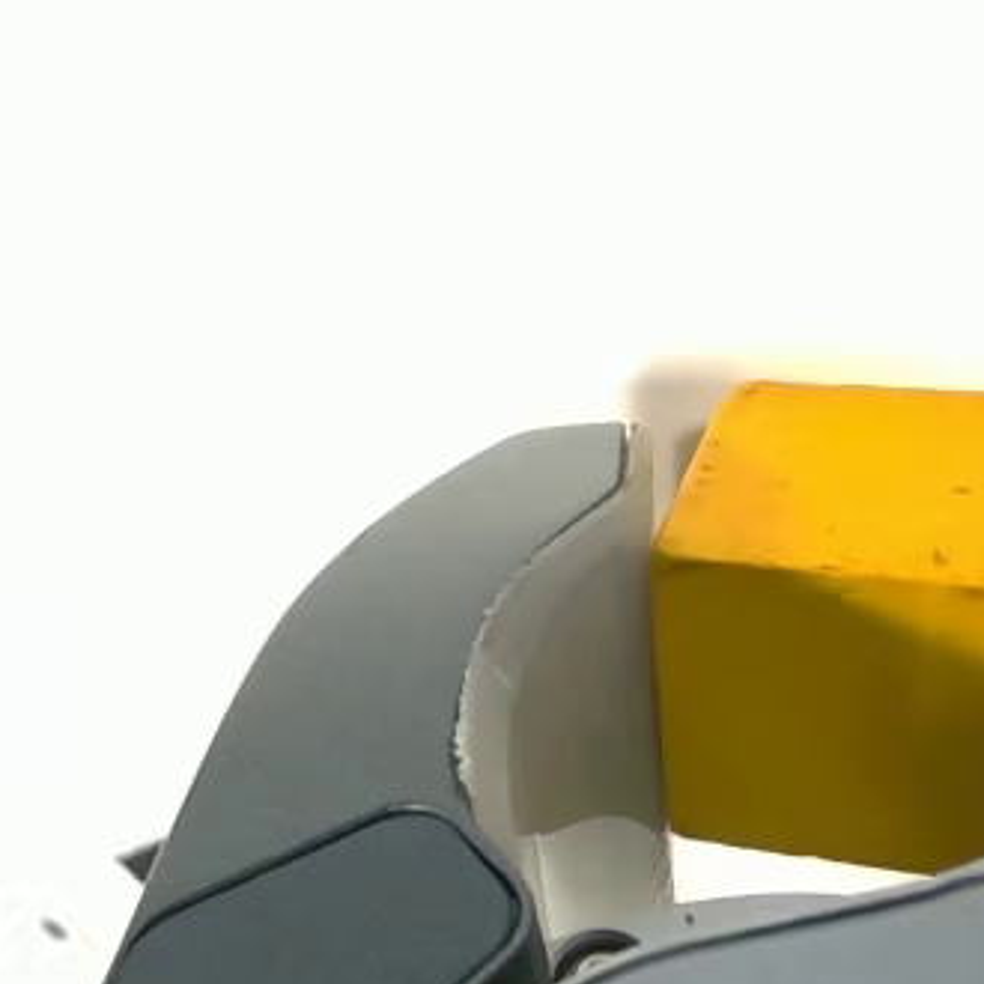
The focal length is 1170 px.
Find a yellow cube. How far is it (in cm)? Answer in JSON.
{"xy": [863, 615], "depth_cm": 10.8}
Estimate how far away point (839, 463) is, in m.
0.125
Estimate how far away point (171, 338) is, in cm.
16.6
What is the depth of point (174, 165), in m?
0.151
